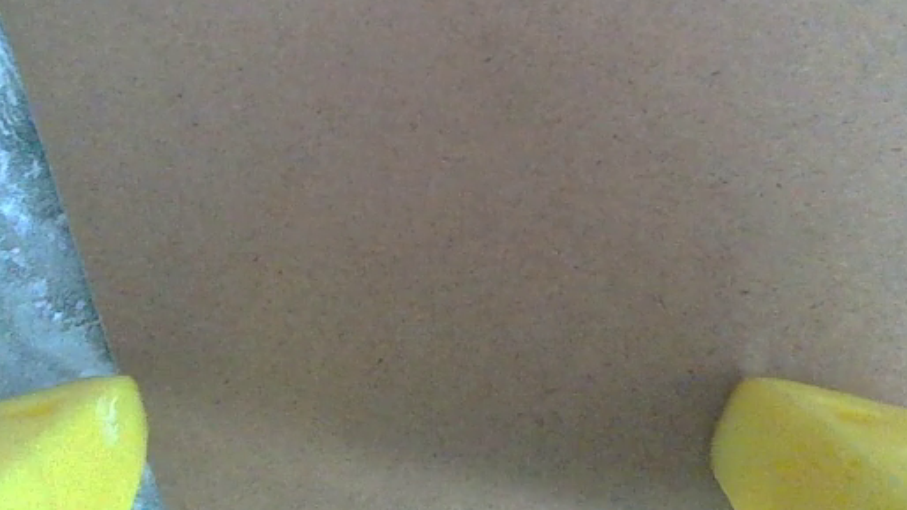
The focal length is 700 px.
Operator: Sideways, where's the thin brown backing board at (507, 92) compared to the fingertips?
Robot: 0.008 meters to the right
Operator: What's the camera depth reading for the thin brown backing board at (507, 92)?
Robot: 0.084 meters
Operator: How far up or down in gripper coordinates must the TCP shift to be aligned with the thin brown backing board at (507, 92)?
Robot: 0.042 meters up
